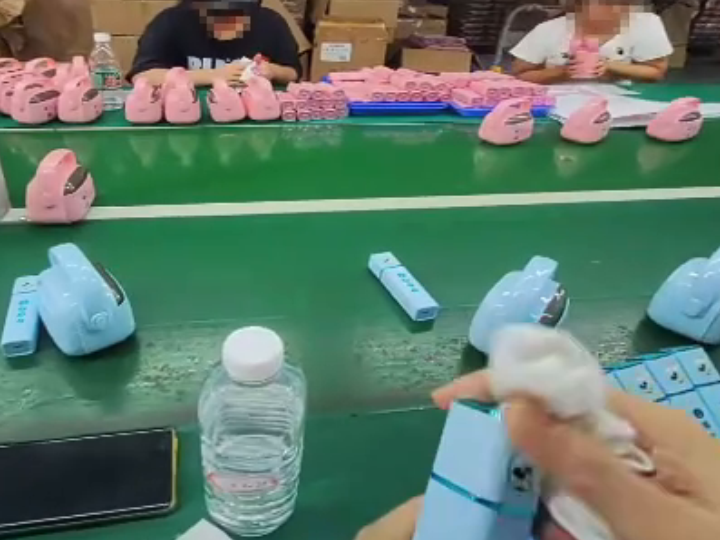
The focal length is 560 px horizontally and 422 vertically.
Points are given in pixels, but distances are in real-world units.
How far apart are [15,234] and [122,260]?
17.4cm

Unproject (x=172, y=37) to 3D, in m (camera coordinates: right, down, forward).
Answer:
(-0.510, -0.822, 1.331)

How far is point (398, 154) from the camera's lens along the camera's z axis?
141.8 centimetres

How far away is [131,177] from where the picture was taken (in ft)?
4.33

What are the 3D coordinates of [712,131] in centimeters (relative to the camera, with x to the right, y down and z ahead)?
(87.4, -46.5, 145.1)

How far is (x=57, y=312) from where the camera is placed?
21.37 inches

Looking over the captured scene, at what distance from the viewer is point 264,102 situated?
3.746ft

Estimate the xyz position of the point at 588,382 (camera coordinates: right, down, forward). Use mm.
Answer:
(75, 46, 226)

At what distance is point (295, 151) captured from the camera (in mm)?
1312

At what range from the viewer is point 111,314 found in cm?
55.3

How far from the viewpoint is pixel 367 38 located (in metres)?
3.22

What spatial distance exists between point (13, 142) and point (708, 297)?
129.8cm

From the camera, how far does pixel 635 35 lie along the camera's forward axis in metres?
1.71

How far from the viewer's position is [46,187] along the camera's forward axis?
705 mm
